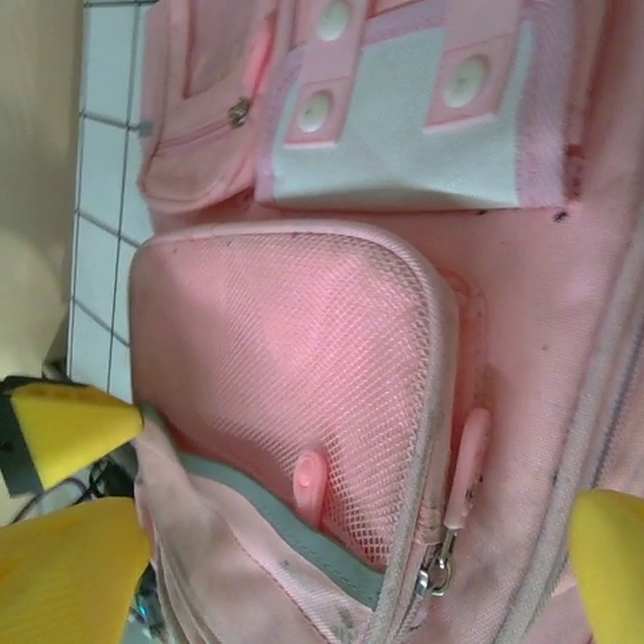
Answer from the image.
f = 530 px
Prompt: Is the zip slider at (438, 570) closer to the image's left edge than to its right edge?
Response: no

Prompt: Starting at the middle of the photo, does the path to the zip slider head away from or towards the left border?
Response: away from

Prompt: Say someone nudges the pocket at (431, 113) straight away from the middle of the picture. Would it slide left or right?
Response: right

